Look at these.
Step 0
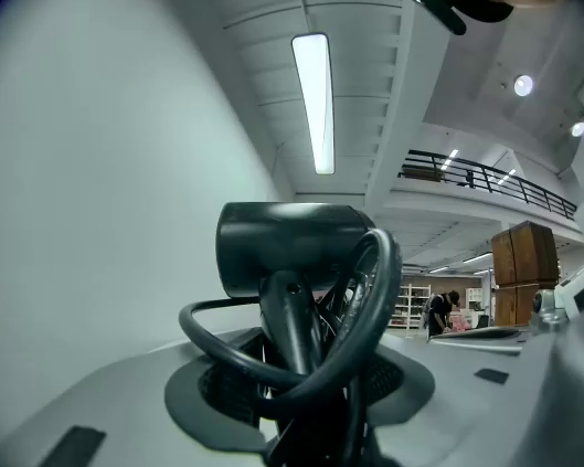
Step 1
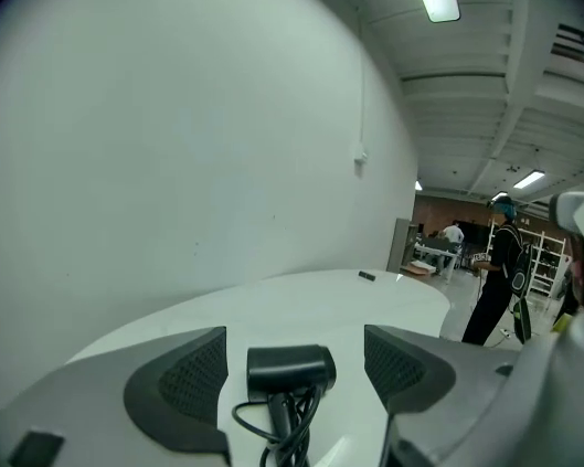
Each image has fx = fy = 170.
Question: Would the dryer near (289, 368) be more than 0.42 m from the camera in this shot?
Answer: Nope.

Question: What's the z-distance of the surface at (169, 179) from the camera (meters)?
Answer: 0.35 m.

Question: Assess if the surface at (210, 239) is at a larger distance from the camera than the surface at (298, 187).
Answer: Nope.

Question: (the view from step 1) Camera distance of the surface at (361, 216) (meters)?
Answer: Its depth is about 1.01 m.

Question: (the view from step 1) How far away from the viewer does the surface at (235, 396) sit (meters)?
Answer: Depth: 0.18 m.

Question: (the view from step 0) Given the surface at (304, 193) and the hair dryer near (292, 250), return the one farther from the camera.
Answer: It's the surface at (304, 193).

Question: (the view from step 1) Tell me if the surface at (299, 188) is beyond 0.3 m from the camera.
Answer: Yep.

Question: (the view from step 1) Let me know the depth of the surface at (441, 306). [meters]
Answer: I'd estimate 0.45 m.

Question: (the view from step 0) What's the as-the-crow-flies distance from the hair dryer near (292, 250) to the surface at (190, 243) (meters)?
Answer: Roughly 0.90 m in a straight line.

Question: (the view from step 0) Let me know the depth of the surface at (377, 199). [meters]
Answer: The surface at (377, 199) sits about 2.14 m away.

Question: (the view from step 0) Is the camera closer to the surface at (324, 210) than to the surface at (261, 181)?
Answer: Yep.

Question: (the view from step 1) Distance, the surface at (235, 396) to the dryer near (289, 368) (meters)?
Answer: My estimate is 0.11 m.

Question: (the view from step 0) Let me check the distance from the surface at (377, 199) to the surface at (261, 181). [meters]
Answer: Straight line: 1.57 m.

